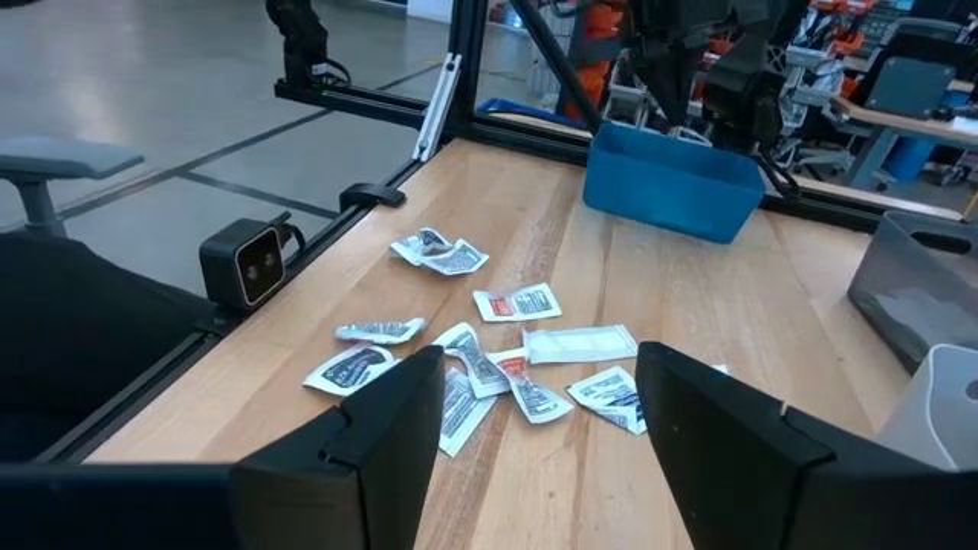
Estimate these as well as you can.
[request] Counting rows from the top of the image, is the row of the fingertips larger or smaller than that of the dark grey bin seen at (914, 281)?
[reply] larger
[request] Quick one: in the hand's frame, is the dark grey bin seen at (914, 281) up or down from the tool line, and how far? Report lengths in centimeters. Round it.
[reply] down 9cm
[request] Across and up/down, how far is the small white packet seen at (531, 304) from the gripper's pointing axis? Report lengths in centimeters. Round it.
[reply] right 2cm, down 10cm
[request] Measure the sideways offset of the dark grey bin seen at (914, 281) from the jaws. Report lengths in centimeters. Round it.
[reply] right 32cm
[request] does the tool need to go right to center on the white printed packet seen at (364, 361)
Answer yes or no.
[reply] no
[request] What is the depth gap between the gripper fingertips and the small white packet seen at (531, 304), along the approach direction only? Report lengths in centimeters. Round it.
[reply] approximately 26cm
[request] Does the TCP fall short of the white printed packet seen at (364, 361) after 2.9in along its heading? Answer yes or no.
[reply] yes
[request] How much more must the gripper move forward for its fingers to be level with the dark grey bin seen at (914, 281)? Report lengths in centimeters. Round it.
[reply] approximately 27cm
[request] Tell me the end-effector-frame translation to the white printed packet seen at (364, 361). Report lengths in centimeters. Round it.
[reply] left 9cm, down 10cm, forward 17cm
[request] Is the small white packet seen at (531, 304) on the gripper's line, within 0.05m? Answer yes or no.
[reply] no
